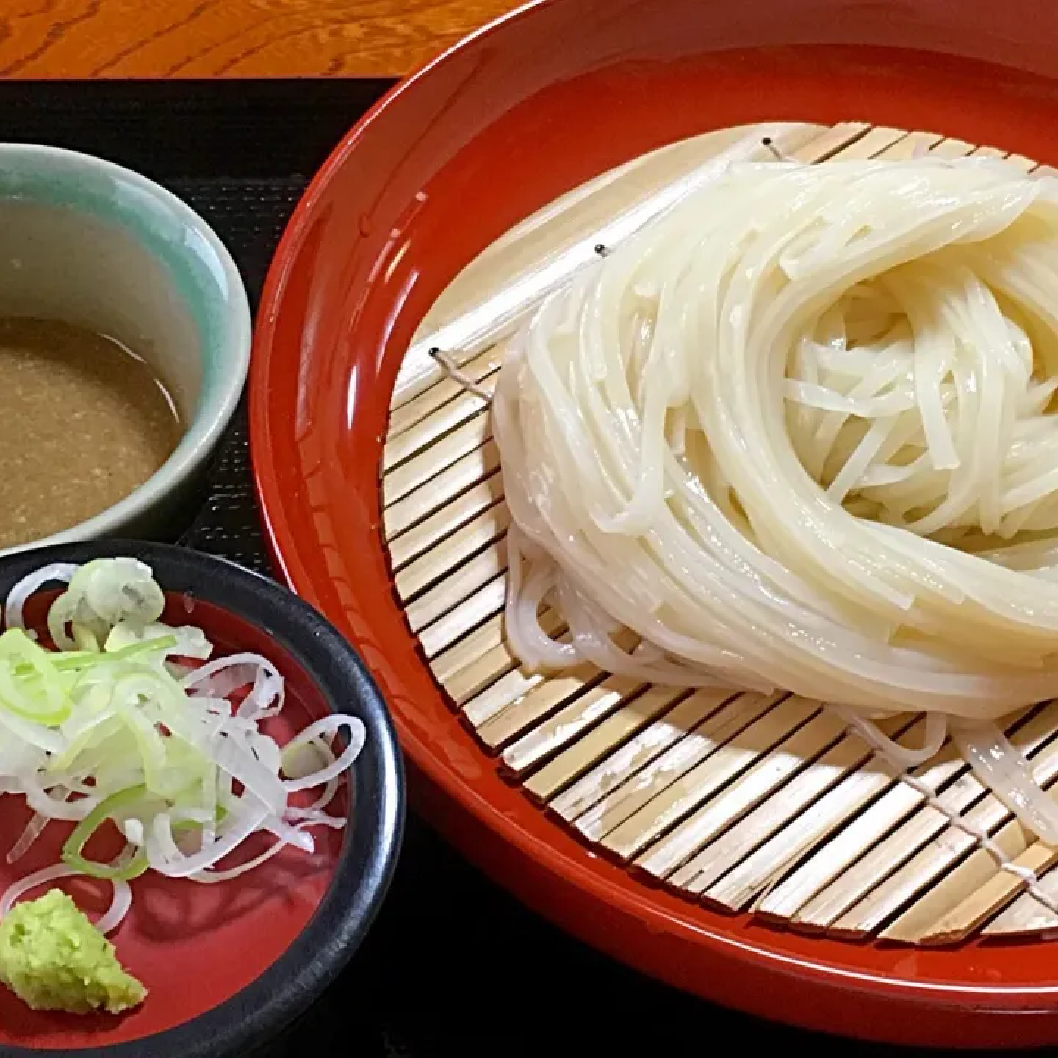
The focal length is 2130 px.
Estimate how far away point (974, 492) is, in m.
0.50
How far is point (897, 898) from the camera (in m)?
0.46
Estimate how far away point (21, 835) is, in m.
0.39
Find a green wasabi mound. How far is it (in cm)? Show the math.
Pixel: (60, 958)
Edges: (0, 923), (137, 1004)
Size in the image = sqrt((137 - 0)**2 + (1004 - 923)**2) = 159 px
Actual size ~ 2.7 cm
Depth = focal length * actual size / size in the image = 2130 * 2.7 / 159 = 36.2 cm
